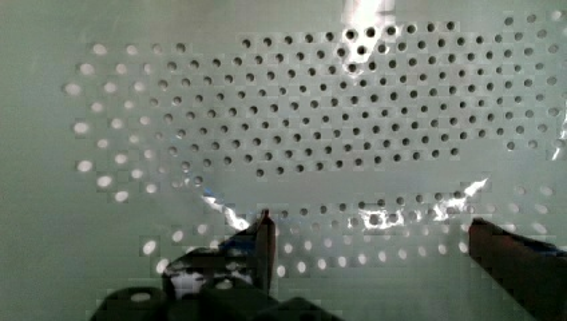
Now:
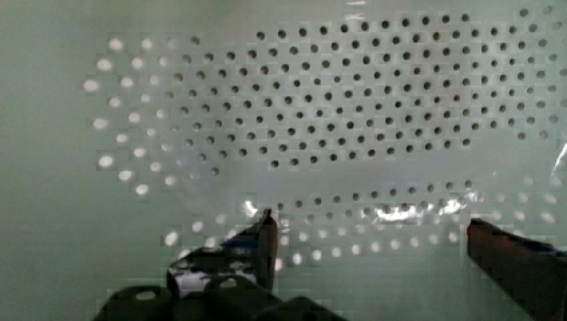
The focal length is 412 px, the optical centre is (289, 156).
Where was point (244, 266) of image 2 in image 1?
on the gripper
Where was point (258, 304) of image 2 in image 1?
on the gripper
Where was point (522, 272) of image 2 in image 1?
on the gripper
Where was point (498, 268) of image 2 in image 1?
on the gripper
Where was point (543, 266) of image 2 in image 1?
on the gripper
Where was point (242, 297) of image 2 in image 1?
on the gripper
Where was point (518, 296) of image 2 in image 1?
on the gripper
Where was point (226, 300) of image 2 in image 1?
on the gripper
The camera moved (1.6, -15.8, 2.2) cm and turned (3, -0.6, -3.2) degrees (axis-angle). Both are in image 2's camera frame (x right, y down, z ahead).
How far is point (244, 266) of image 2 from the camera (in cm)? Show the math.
Match in image 1: it moves with the camera, so can't triangulate
Depth by eye: about 11.5 cm
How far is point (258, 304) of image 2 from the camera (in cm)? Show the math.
Match in image 1: it moves with the camera, so can't triangulate
Depth by eye: about 9.4 cm
